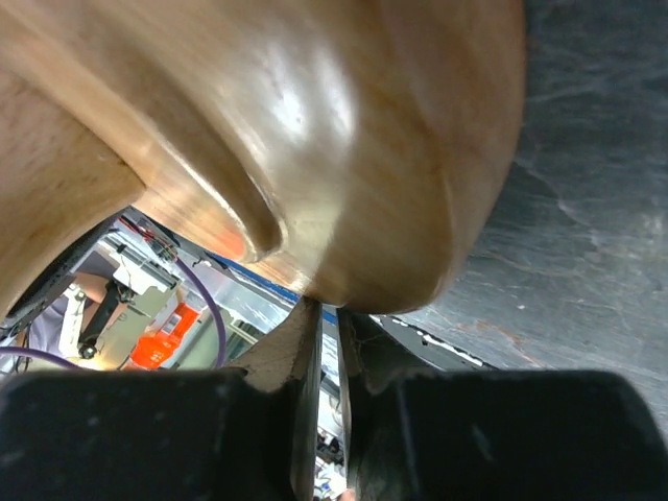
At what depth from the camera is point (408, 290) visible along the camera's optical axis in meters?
0.092

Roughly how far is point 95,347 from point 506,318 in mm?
1468

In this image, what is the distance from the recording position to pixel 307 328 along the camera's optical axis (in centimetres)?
10.1

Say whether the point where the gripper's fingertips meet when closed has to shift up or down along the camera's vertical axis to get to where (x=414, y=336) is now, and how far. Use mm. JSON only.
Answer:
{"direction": "down", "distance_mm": 20}

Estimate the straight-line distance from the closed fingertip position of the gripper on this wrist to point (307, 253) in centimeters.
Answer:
5.2

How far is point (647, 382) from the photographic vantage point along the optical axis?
0.096 meters

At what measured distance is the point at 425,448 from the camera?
0.035 metres

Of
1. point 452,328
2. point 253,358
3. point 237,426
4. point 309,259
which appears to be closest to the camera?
point 237,426

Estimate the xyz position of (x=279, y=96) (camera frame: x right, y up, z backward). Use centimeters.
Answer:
(-0.7, 2.1, -5.6)

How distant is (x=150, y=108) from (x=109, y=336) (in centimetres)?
146.7

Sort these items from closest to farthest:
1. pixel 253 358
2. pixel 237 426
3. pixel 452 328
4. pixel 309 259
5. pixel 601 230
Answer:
pixel 237 426
pixel 601 230
pixel 253 358
pixel 309 259
pixel 452 328

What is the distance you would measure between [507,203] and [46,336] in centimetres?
155.3

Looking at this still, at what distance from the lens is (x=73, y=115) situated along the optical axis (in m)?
0.083

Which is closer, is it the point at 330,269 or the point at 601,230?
the point at 601,230

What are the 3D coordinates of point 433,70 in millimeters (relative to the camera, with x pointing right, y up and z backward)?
(11, 20, -45)

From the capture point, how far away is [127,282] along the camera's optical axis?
1.332 meters

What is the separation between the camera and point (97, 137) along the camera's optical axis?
8.9 cm

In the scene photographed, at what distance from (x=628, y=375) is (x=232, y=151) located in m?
0.105

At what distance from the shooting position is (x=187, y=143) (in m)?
0.072

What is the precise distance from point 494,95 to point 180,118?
1.94 inches

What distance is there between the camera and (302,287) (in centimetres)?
12.8

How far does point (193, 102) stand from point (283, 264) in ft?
0.191

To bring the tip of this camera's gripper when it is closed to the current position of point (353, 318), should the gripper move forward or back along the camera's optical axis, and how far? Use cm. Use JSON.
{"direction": "back", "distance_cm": 4.1}

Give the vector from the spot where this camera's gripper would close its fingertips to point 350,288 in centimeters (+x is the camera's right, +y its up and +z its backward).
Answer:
(0.6, 0.7, 4.3)

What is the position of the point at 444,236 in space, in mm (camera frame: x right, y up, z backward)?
(18, 3, -68)

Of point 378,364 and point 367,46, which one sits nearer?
point 367,46

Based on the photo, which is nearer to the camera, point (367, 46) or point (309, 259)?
point (367, 46)
